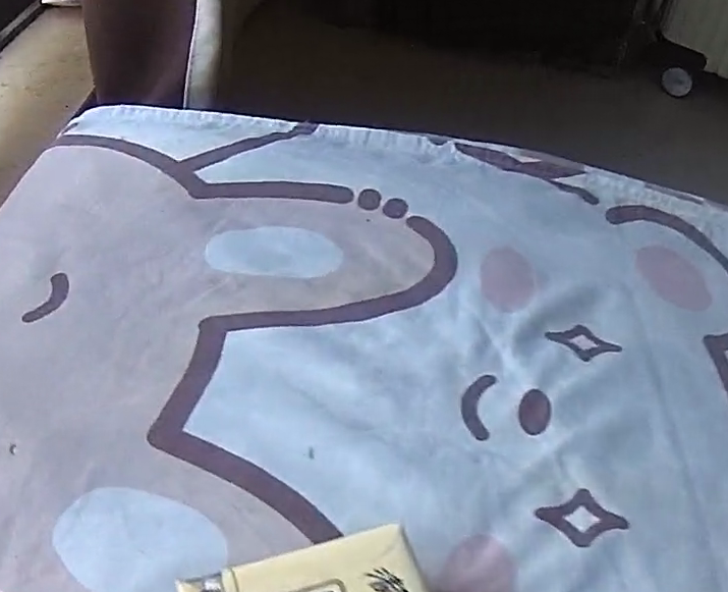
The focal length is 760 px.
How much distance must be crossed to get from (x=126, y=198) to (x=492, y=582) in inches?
10.59

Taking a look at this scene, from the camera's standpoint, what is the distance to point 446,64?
0.971m

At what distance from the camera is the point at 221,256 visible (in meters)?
0.362

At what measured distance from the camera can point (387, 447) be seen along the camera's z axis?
11.29 inches

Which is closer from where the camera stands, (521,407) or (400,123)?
(521,407)

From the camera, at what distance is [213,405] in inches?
11.58

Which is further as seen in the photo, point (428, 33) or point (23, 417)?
point (428, 33)

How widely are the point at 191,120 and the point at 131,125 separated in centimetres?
3.6

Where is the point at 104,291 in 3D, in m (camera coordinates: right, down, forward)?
(-0.119, -0.006, 0.339)

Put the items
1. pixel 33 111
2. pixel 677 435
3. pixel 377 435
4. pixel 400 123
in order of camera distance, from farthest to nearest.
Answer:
pixel 400 123
pixel 33 111
pixel 677 435
pixel 377 435

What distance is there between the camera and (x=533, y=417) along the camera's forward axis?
30.8cm

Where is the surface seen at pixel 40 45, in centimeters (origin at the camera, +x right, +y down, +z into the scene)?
(-31.0, -26.9, 68.6)

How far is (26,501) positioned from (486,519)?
17.1 centimetres

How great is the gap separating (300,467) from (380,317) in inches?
3.58

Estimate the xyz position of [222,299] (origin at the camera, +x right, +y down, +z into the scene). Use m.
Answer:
(-0.063, 0.000, 0.340)

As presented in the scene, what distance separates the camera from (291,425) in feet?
0.951

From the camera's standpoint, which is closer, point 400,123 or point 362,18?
point 400,123

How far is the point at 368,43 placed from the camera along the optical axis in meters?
0.985

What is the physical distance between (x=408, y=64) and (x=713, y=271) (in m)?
0.621

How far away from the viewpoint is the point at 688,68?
1059 mm

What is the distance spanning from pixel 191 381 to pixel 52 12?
2.083ft

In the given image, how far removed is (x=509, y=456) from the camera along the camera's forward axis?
0.293 m

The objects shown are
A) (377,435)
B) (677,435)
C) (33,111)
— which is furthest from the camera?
(33,111)
